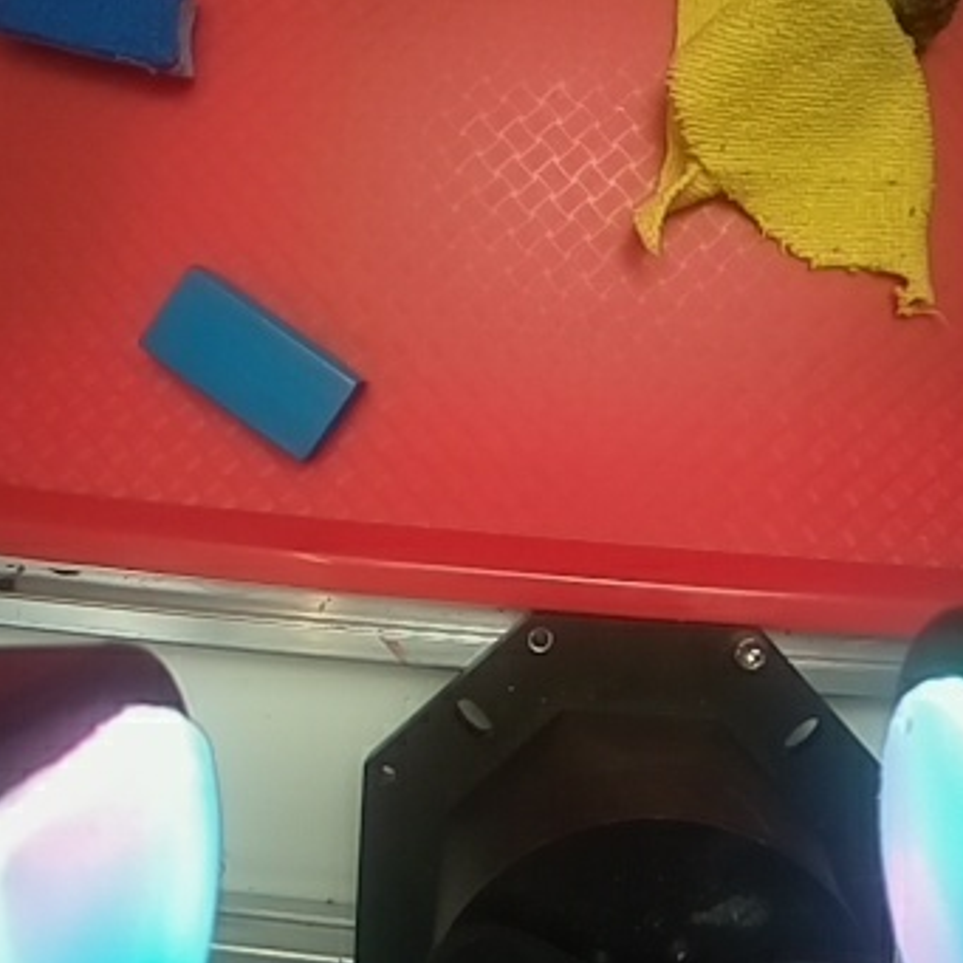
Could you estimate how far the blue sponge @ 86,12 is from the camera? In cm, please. Close to 28.8 centimetres.
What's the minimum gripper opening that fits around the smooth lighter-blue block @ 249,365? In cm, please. Best guess: 3.3 centimetres.
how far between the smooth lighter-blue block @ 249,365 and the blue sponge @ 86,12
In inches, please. ~4.9 inches
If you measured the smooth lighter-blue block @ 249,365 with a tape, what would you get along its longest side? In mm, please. Probably 66 millimetres.
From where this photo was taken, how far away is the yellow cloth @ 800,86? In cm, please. Looks like 28.5 centimetres.
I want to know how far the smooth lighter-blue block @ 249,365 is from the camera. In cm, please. It's about 28.7 centimetres away.
